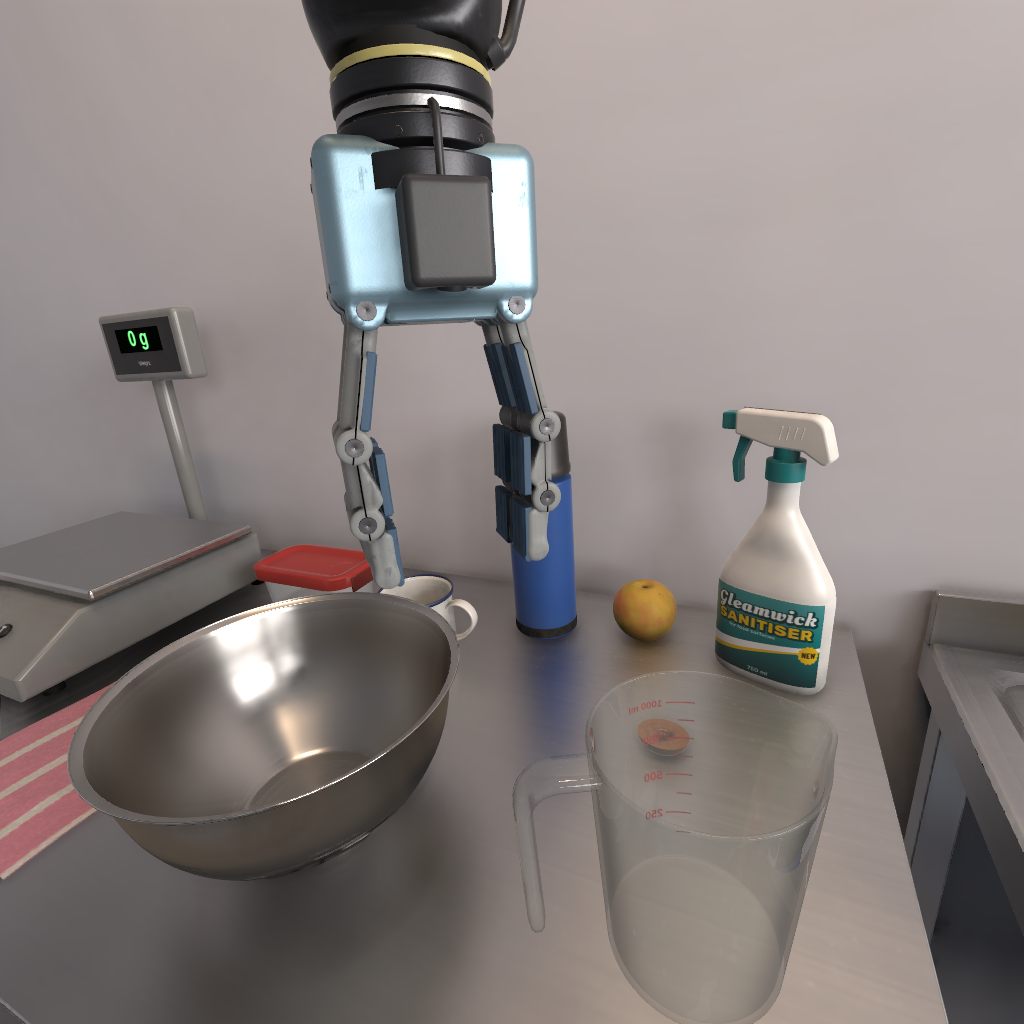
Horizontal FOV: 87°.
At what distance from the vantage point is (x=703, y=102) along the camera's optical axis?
533mm

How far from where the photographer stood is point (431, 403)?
770 millimetres

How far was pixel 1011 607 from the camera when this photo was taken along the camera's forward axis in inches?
21.55

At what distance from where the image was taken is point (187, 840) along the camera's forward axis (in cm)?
29.7

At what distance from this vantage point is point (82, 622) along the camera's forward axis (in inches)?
24.72

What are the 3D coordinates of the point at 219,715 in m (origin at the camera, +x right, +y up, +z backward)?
(-0.256, -0.178, -0.475)

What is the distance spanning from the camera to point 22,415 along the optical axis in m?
1.219

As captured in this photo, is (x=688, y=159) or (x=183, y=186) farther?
(x=183, y=186)

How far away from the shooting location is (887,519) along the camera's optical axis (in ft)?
1.909

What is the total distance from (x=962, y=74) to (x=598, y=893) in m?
0.703

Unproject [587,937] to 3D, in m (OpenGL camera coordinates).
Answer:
(0.046, -0.260, -0.331)

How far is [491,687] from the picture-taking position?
571 mm

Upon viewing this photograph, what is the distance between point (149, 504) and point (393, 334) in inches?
28.79

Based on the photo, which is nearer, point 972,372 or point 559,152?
point 972,372

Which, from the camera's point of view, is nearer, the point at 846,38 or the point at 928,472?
the point at 846,38

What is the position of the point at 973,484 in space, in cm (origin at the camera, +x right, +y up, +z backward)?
(46.1, 2.7, -54.1)

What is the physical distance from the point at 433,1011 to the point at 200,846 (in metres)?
0.158

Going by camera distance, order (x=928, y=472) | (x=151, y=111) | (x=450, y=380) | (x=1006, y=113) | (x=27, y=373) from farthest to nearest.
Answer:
(x=27, y=373) > (x=151, y=111) > (x=450, y=380) > (x=928, y=472) > (x=1006, y=113)

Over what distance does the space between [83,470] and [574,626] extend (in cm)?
116.6

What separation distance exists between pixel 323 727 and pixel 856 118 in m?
0.740

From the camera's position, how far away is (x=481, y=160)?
20.4 centimetres

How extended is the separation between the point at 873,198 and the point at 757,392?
7.71 inches

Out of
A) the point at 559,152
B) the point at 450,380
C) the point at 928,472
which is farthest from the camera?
the point at 450,380
